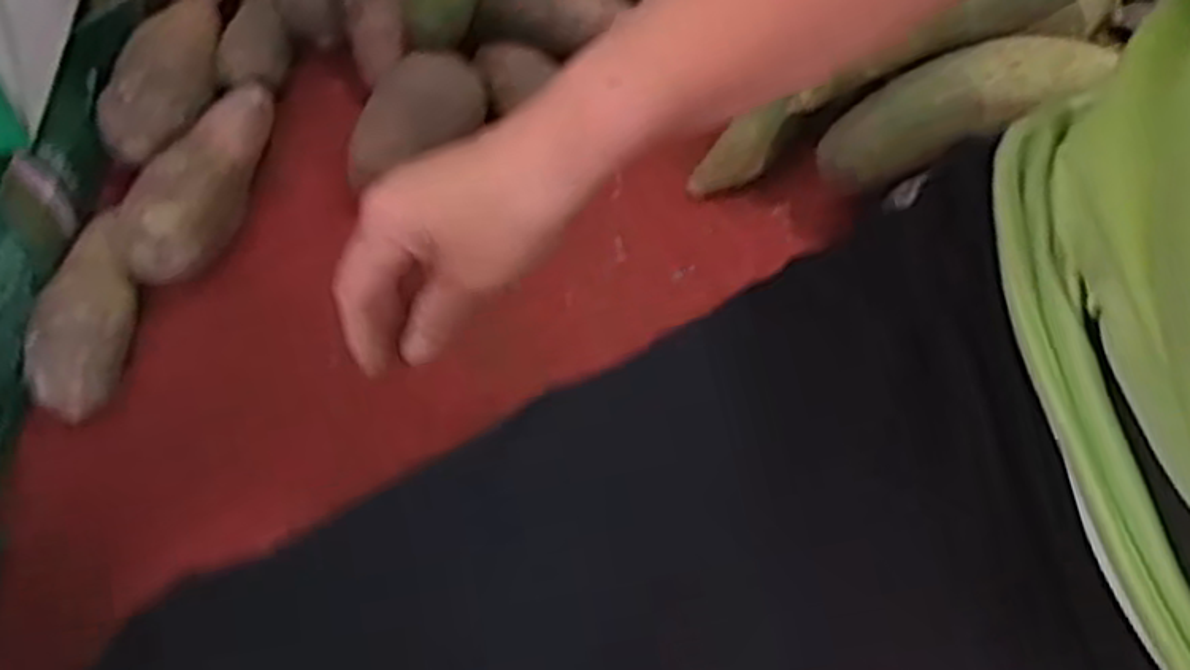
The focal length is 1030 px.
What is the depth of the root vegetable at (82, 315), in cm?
70.8
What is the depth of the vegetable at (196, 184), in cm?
74.0
